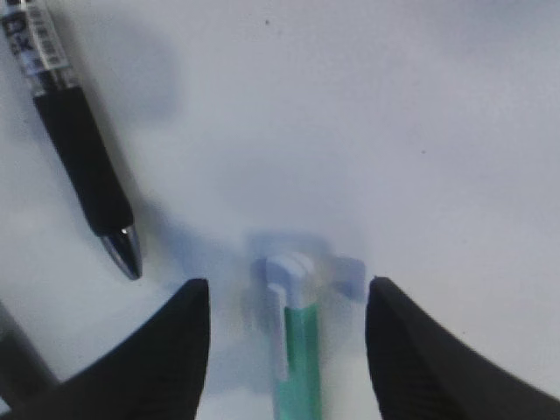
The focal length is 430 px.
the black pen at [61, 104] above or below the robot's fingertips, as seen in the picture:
above
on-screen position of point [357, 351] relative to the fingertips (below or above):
below
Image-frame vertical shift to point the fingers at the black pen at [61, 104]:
up
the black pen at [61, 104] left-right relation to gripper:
left
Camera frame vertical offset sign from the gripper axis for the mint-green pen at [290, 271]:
up
